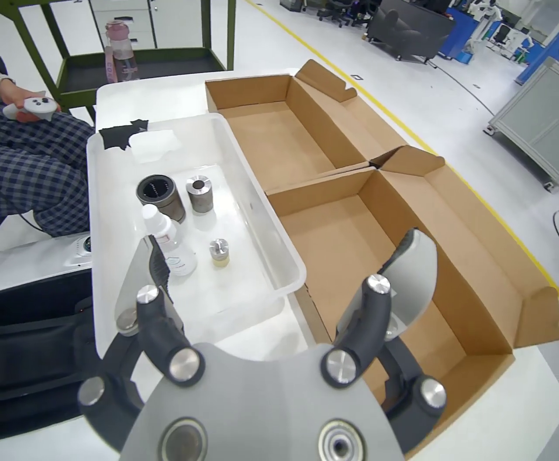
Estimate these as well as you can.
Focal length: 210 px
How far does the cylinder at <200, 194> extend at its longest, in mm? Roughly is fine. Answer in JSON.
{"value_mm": 61}
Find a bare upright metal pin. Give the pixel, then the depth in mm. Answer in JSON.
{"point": null, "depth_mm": null}
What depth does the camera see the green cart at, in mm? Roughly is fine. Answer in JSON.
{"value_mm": 965}
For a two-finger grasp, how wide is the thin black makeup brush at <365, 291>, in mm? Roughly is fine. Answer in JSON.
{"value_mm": null}
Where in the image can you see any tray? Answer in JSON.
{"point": [257, 192]}
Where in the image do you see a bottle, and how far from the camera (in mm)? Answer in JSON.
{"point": [167, 244], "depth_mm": 223}
